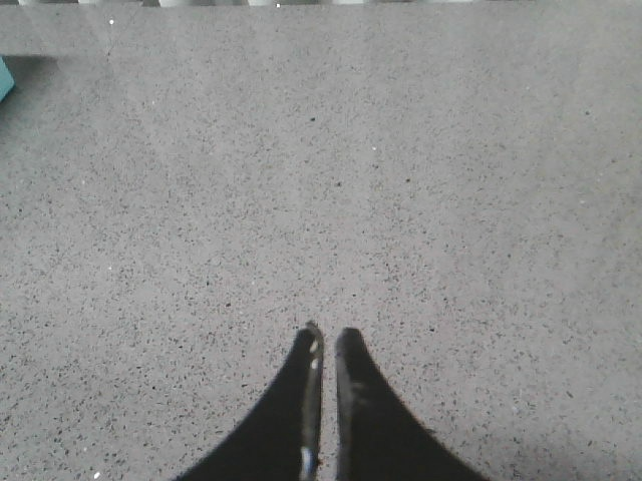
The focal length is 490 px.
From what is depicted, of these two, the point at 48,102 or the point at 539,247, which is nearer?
the point at 539,247

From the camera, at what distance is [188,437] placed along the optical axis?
306 mm

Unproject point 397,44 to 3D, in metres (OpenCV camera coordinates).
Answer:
(0.079, -0.202, 0.539)

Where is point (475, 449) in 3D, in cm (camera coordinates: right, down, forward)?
(8.7, 12.7, 28.6)

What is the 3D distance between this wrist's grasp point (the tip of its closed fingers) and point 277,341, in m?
0.23

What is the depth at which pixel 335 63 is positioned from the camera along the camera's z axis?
529 millimetres

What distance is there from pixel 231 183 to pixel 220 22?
0.27 meters

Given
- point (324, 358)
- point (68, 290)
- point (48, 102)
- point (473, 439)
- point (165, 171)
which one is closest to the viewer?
point (324, 358)

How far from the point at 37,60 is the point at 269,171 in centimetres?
35.5

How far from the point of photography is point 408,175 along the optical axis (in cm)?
42.0

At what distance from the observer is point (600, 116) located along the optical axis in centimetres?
44.1

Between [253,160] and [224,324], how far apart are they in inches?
6.47

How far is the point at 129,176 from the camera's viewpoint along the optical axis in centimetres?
45.1

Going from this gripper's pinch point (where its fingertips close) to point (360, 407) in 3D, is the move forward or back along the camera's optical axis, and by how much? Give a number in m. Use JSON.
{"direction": "back", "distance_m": 0.038}

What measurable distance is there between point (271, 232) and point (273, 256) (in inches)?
0.90

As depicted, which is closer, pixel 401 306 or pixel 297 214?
pixel 401 306

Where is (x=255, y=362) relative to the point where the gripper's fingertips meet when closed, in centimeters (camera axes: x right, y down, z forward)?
(-4.8, 5.7, 21.4)

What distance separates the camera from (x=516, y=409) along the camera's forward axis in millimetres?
297

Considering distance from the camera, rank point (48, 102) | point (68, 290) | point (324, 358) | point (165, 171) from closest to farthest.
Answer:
point (324, 358)
point (68, 290)
point (165, 171)
point (48, 102)

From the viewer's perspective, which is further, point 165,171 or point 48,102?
point 48,102

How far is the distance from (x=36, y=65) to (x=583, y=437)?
2.122 feet

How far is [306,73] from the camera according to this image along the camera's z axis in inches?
20.58

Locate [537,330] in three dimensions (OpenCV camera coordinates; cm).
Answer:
(14.0, 6.6, 32.6)

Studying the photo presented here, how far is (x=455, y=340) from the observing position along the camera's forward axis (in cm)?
32.7

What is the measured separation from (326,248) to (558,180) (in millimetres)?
196

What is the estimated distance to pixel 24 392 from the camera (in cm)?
33.4

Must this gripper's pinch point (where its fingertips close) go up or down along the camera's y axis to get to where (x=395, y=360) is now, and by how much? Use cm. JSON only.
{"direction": "down", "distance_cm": 5.4}
